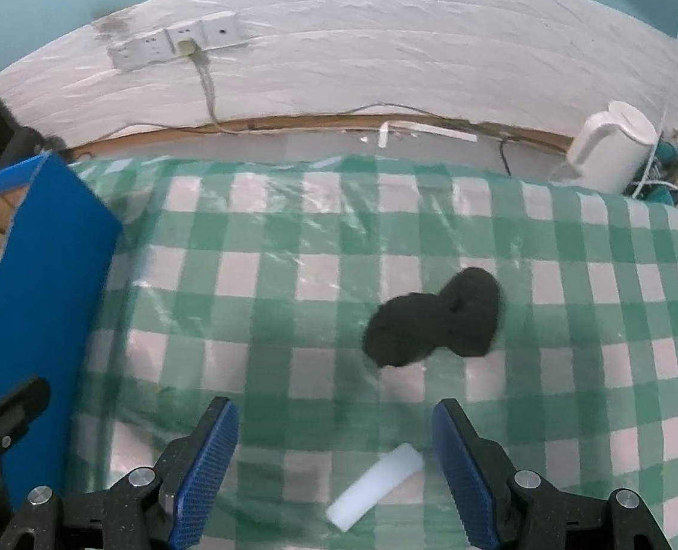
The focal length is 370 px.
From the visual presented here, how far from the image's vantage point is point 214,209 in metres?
0.289

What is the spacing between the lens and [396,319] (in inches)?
8.94

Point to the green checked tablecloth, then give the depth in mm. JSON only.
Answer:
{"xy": [590, 284], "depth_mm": 257}

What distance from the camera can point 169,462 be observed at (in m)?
0.076

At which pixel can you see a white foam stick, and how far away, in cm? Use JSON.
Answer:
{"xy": [374, 486], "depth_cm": 20.0}

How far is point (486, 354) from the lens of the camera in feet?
0.802

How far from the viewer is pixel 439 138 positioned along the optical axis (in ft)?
2.719

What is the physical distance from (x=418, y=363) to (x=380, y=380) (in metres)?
0.029

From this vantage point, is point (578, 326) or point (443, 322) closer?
point (443, 322)

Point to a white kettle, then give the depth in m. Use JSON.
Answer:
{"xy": [611, 156], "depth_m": 0.563}

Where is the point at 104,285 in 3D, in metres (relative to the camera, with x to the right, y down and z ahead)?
(-0.201, 0.004, 0.273)

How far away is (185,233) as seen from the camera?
28.1 centimetres

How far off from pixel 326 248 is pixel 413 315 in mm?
88

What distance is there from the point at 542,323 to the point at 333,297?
16.0cm

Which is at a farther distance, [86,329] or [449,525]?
[86,329]

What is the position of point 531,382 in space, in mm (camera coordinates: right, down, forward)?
(140, 75, 233)

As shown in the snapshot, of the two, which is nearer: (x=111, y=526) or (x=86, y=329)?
(x=111, y=526)

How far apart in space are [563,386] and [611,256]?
12.9 cm

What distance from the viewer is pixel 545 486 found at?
0.064 meters

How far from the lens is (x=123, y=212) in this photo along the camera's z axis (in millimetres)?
309
